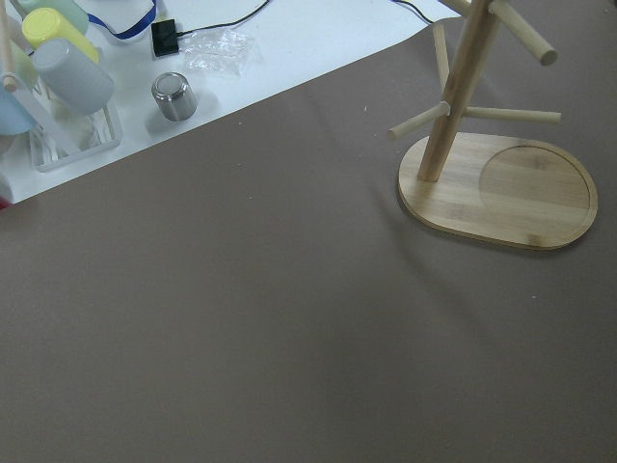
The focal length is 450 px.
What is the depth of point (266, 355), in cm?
45.9
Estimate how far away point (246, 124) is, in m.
0.578
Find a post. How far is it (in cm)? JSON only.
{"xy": [483, 24], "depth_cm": 31.9}
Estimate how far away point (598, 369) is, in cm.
43.5
